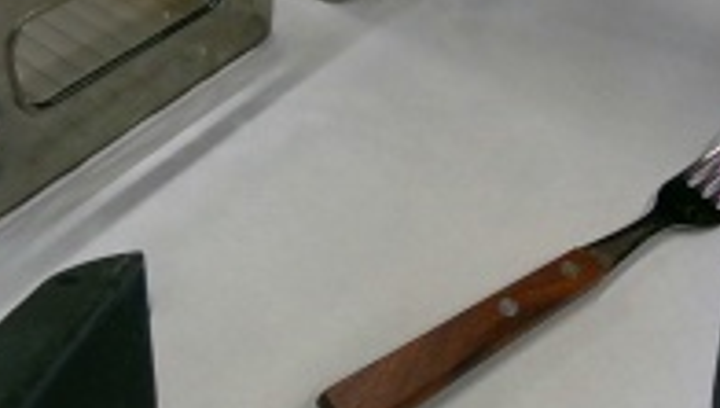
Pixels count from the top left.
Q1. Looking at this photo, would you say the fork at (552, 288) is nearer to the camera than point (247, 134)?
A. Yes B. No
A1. A

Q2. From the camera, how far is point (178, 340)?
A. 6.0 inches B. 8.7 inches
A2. B

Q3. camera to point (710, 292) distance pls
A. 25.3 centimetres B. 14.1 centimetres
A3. A

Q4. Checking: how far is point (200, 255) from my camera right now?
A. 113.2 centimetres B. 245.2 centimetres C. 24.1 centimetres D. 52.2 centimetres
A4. C

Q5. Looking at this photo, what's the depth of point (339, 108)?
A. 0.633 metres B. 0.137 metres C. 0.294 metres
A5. C

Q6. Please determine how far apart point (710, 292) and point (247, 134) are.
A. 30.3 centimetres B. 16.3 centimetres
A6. B

